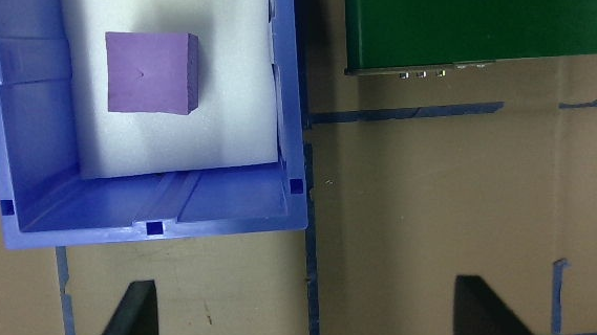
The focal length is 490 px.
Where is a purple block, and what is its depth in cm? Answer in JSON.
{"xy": [152, 67], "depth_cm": 35.6}
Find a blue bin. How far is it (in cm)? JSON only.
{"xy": [49, 206], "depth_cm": 36.6}
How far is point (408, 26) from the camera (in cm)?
36.9
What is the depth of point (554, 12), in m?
0.366
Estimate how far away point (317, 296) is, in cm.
48.0
